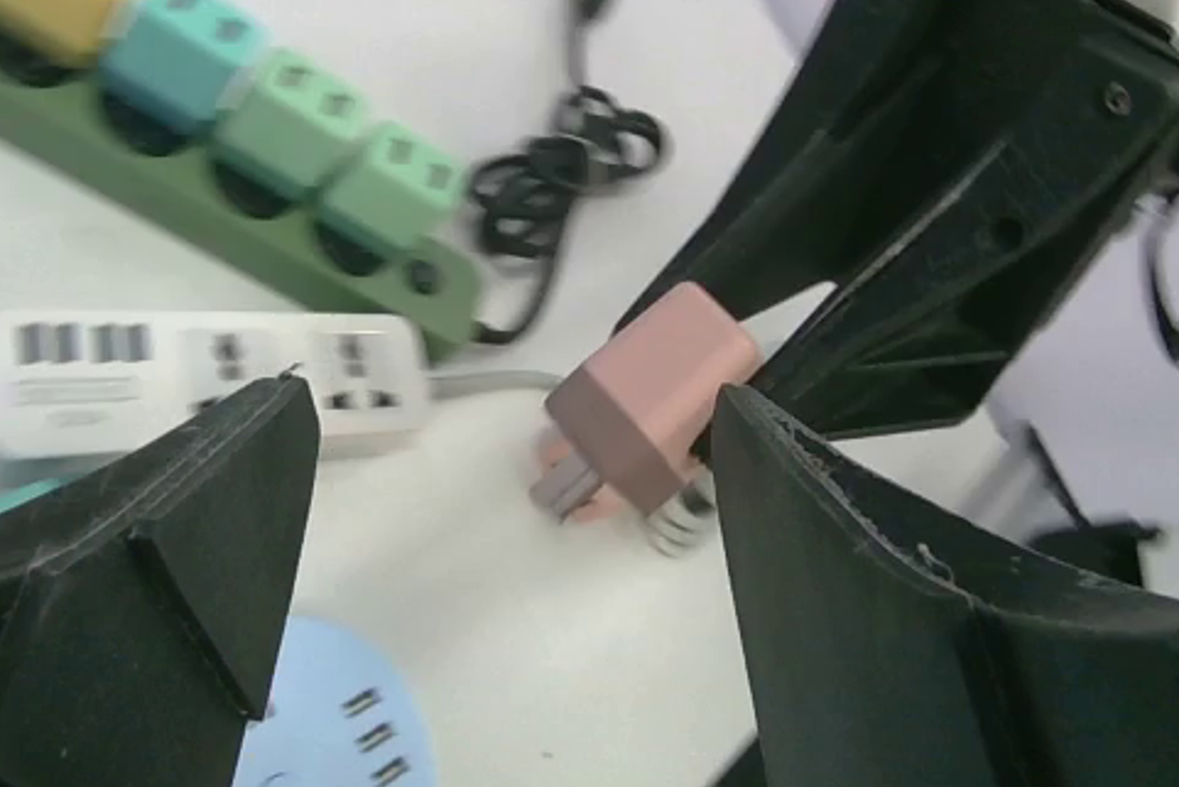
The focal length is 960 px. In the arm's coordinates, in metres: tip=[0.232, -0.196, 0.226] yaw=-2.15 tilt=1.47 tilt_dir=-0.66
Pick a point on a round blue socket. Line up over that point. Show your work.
Round blue socket: pixel (337, 773)
Going straight down, the gripper lands at: (96, 626)
Offset right in the image ≈ 0.075 m
Offset up in the image ≈ -0.038 m
Image right, in the arm's axes = (cos(yaw), sin(yaw)) = (cos(-2.15), sin(-2.15)) = (-0.547, -0.837)
Image up, in the arm's axes = (-sin(yaw), cos(yaw)) = (0.837, -0.547)
Move = offset right * image right + offset up * image up = 0.075 * (-0.547, -0.837) + (-0.038) * (0.837, -0.547) = (-0.073, -0.042) m
Goal = tip + move = (0.232, -0.196) + (-0.073, -0.042) = (0.159, -0.238) m
Length of the move = sqrt((-0.073)^2 + (-0.042)^2) = 0.084 m
Already lined up (within 0.02 m)? 0.084 >= 0.02, so no
